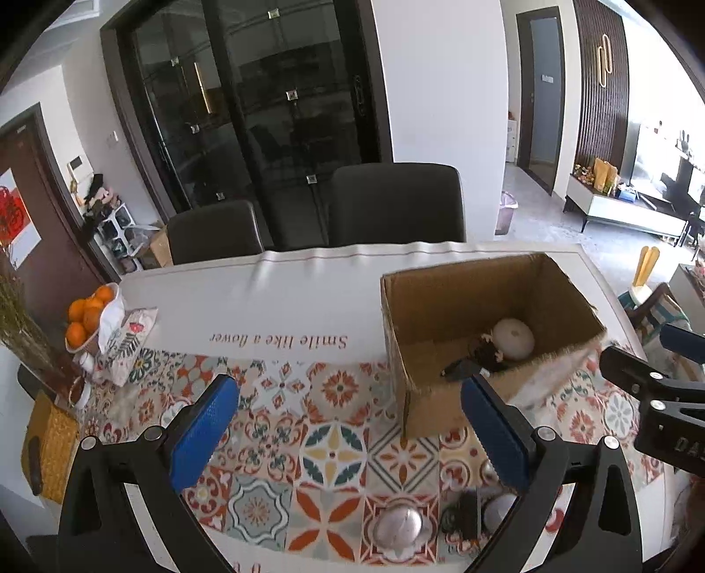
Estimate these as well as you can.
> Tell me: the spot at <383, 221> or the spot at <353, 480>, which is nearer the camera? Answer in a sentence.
Out of the spot at <383, 221> and the spot at <353, 480>, closest to the camera is the spot at <353, 480>.
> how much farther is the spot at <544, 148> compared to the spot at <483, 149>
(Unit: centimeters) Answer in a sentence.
The spot at <544, 148> is farther from the camera than the spot at <483, 149> by 120.4 cm.
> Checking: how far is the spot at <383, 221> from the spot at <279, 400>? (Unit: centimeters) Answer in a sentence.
The spot at <279, 400> lies at a distance from the spot at <383, 221> of about 54.5 cm.
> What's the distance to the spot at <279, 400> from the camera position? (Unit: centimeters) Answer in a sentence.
Measured from the camera, the spot at <279, 400> is 37.5 cm away.
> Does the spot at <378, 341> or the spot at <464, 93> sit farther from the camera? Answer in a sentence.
For the spot at <378, 341> versus the spot at <464, 93>, the deeper object is the spot at <464, 93>.
